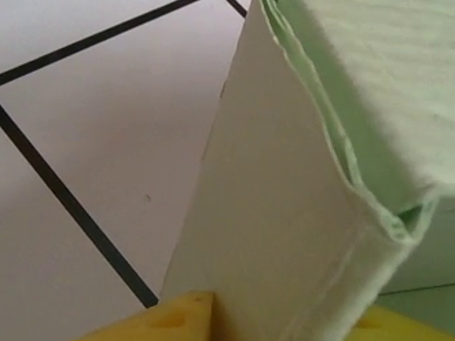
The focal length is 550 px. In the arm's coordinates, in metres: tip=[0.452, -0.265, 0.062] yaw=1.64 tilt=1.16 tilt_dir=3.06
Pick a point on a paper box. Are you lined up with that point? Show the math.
Paper box: pixel (446, 150)
Spot straight below the gripper: (263, 320)
Gap right in the picture ~ 0.005 m
Gap up in the picture ~ 0.005 m
Picture right, in the arm's axes = (cos(yaw), sin(yaw)) = (cos(1.64), sin(1.64)) = (-0.069, 0.998)
Picture up, in the arm's axes = (-sin(yaw), cos(yaw)) = (-0.998, -0.069)
Move = gap right * picture right + gap up * picture up = 0.005 * (-0.069, 0.998) + 0.005 * (-0.998, -0.069) = (-0.005, 0.005) m
New position = tip + move = (0.452, -0.265) + (-0.005, 0.005) = (0.447, -0.260) m
Distance to move = sqrt((-0.005)**2 + 0.005**2) = 0.007 m
Lined up (within 0.02 m)? 0.007 < 0.02, so yes
